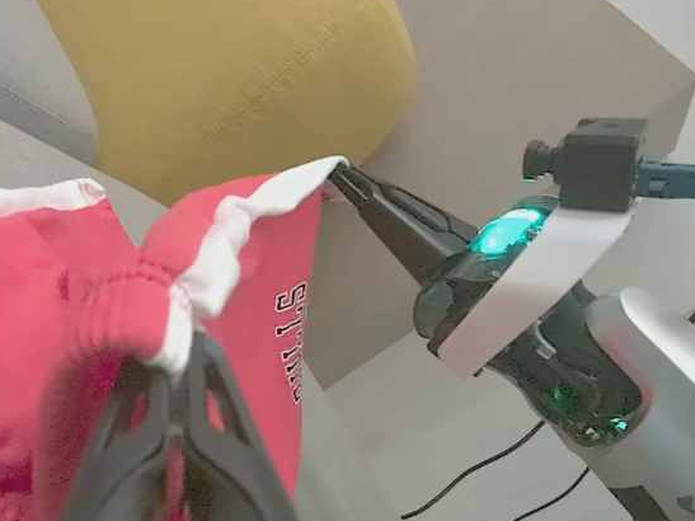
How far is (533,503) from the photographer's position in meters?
1.062

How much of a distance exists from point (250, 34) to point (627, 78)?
1.554ft

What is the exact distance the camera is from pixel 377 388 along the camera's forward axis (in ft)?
3.712

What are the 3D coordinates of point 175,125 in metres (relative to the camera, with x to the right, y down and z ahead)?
(-0.193, -0.157, 0.701)

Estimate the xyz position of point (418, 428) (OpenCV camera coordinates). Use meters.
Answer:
(0.117, 0.286, 1.105)

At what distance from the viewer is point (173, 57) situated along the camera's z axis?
0.685m

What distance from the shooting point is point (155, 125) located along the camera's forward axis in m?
0.693

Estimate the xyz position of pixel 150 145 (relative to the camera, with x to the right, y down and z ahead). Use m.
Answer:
(-0.224, -0.136, 0.700)

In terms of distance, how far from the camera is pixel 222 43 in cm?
68.7

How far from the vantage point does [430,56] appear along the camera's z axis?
0.951 m

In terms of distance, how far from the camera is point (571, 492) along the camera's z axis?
105.1cm

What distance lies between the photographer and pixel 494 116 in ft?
3.015

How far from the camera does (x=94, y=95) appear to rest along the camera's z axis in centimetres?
69.3
